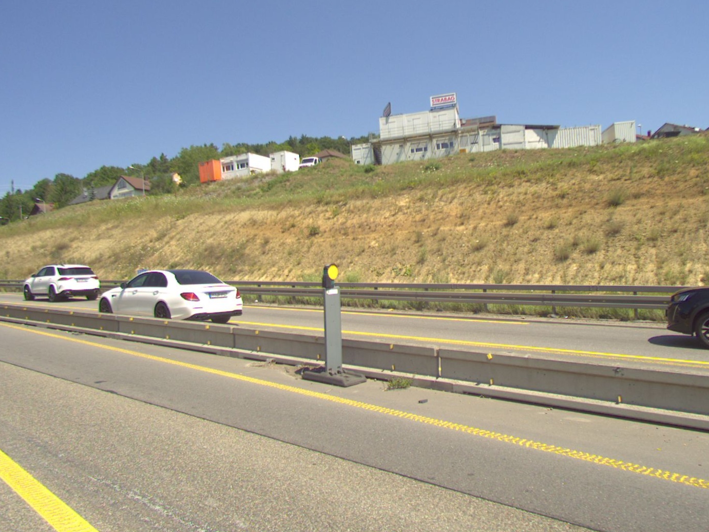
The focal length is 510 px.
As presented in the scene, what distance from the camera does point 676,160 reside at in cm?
2092

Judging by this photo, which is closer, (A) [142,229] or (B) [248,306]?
(B) [248,306]

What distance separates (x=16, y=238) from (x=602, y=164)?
240ft

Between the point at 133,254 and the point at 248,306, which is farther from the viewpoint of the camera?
the point at 133,254

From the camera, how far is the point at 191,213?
45.2 meters

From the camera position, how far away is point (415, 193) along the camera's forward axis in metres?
29.1

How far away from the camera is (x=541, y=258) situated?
62.6ft

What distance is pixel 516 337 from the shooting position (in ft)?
34.3

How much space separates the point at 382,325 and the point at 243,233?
23.5 metres

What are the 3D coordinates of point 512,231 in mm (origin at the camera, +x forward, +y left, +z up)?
(21553, -6711, 1429)

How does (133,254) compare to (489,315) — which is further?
(133,254)

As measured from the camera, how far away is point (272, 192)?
5300cm

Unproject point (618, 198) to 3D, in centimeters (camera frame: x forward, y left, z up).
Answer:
(1991, -1048, 259)

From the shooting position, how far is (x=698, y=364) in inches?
287

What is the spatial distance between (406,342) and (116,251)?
39806 millimetres

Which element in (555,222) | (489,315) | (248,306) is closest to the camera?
(248,306)

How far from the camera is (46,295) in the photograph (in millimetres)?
25424

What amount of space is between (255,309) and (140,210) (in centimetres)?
4466

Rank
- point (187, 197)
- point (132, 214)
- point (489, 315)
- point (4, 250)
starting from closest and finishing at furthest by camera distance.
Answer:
point (489, 315) → point (132, 214) → point (187, 197) → point (4, 250)

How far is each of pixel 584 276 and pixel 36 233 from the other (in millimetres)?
69500

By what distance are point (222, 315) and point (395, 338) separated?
411 centimetres

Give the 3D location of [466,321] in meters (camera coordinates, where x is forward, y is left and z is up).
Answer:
(14.01, -3.09, -1.47)

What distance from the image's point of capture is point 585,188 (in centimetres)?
2217
